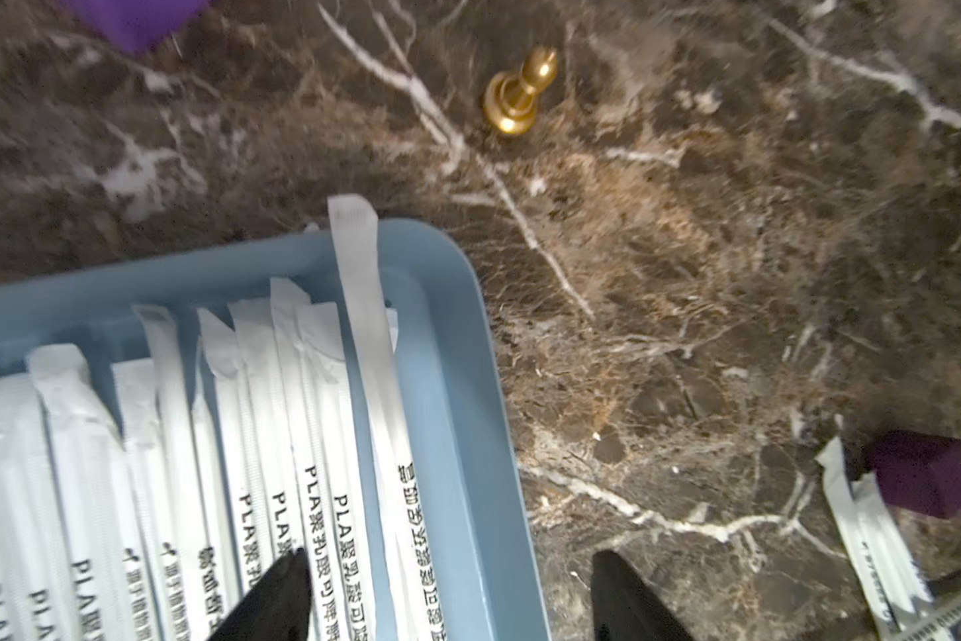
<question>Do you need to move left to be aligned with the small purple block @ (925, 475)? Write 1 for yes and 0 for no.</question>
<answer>0</answer>
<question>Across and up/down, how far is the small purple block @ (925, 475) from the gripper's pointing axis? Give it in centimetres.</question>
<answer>Right 24.2 cm and down 7.7 cm.</answer>
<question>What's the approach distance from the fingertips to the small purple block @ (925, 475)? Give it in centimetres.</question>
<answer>10.2 cm.</answer>
